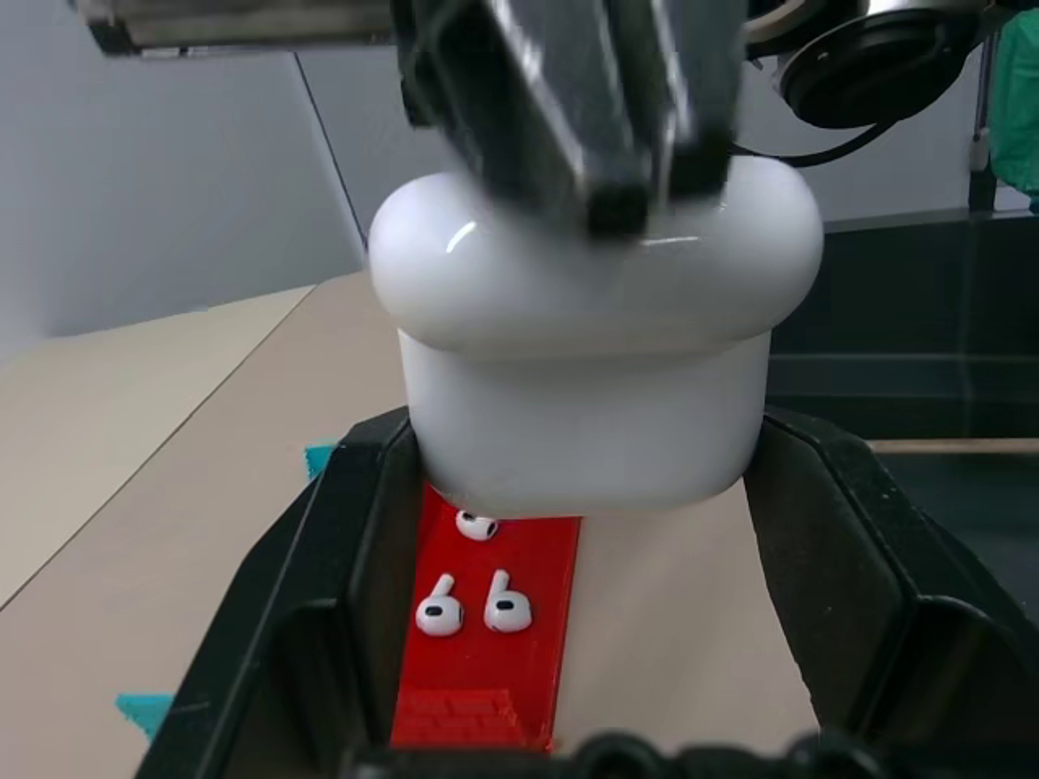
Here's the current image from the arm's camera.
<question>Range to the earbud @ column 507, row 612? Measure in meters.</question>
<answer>The earbud @ column 507, row 612 appears at a camera distance of 0.231 meters.</answer>
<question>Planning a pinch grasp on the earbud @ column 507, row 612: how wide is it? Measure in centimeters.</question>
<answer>In reality, the earbud @ column 507, row 612 is 1.5 centimeters wide.</answer>
